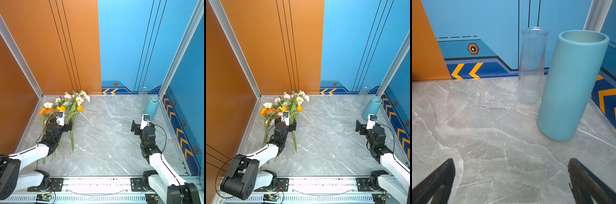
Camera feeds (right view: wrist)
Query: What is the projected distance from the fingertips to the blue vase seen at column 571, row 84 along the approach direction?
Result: about 0.118 metres
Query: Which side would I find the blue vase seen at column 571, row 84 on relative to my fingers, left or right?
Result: right
